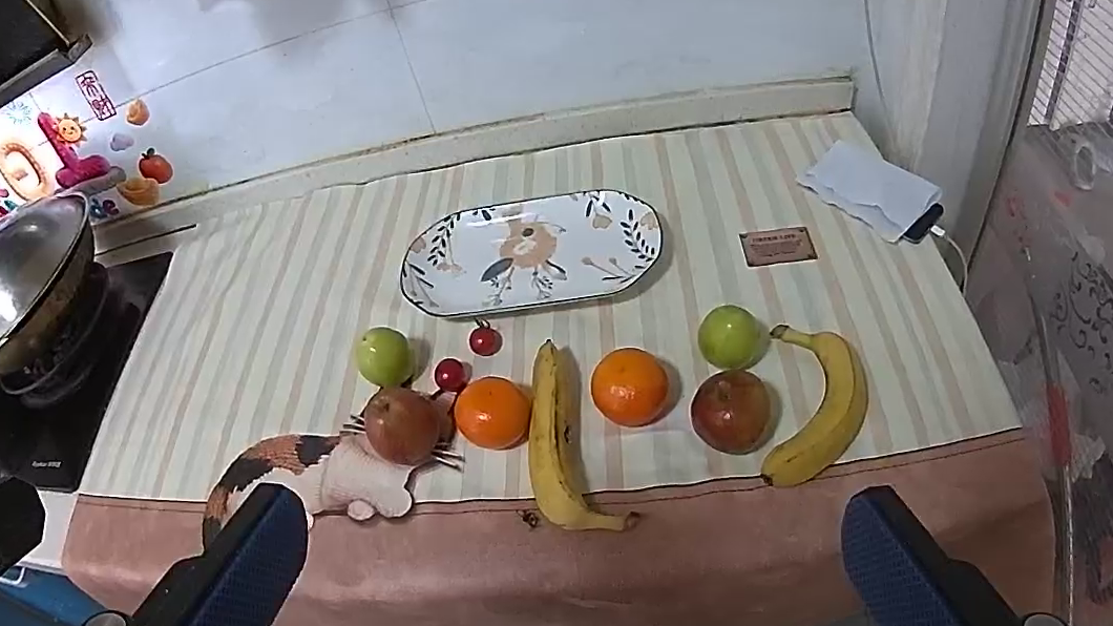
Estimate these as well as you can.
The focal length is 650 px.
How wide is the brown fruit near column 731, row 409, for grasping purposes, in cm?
Roughly 6.5 cm
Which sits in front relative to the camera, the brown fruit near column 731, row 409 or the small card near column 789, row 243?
The brown fruit
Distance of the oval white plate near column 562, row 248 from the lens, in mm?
Roughly 697 mm
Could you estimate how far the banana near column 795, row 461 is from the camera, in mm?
Roughly 466 mm
